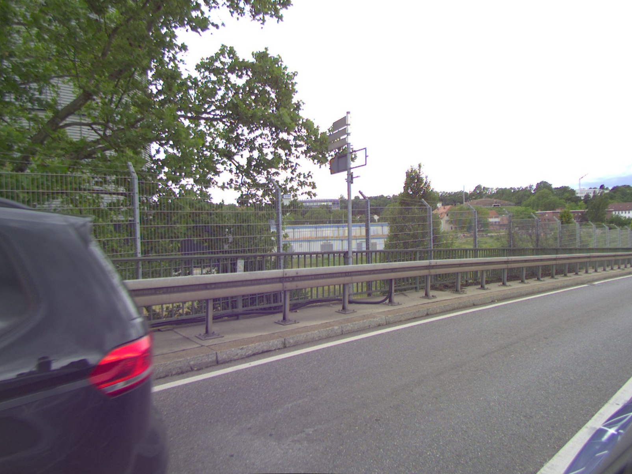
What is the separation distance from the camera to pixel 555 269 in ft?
52.6

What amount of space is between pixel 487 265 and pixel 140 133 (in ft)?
28.5

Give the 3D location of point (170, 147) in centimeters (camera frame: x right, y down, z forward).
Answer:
(-298, -177, 789)

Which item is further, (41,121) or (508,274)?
(508,274)

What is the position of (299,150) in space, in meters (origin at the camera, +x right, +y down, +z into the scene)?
(-0.48, -2.30, 10.76)

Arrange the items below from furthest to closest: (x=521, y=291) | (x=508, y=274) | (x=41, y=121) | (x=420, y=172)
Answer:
(x=420, y=172) > (x=508, y=274) > (x=521, y=291) > (x=41, y=121)

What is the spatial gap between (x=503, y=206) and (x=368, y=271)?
28.5ft

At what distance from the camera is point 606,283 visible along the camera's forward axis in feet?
45.3

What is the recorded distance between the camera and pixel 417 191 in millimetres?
14483

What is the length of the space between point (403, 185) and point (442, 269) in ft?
19.2

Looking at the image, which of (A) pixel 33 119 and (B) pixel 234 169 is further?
(B) pixel 234 169

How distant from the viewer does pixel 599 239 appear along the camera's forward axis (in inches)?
811

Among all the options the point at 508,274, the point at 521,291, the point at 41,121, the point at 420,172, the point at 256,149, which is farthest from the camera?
the point at 420,172

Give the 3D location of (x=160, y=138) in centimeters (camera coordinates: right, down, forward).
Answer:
(-319, -194, 786)

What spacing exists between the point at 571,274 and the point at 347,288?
11.9 meters

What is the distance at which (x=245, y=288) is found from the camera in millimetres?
5370

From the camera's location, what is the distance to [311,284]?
6230 mm

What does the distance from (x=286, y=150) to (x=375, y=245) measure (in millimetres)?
4902

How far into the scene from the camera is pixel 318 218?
303 inches

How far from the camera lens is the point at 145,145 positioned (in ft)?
23.5

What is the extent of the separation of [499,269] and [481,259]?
2863mm

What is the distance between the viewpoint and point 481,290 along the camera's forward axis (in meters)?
9.89

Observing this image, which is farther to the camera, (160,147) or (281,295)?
(281,295)
